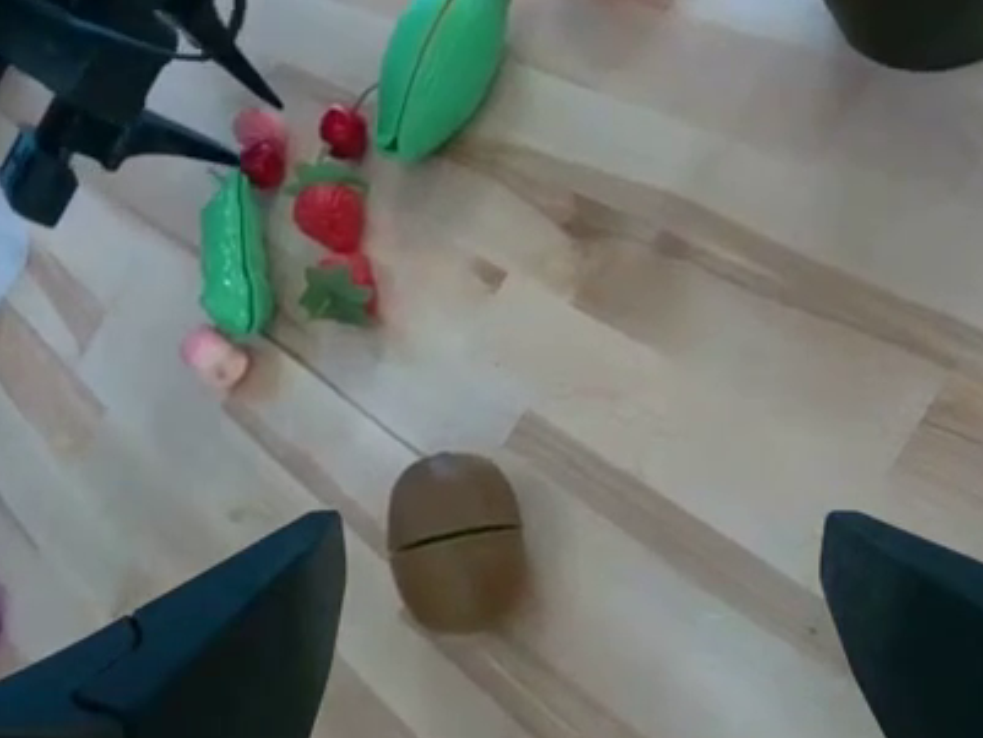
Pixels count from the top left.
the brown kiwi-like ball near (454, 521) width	4.6 cm
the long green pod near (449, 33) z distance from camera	34.2 cm
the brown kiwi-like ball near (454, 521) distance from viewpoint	27.6 cm
